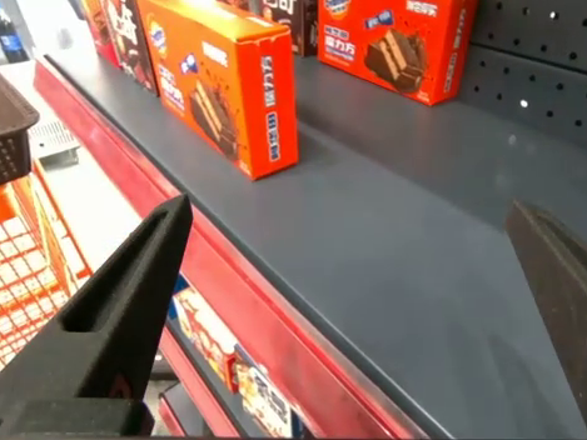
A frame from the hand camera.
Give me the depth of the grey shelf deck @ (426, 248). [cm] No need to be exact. 26cm.
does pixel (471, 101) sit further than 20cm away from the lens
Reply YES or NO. YES.
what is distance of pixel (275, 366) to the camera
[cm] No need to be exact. 25cm.
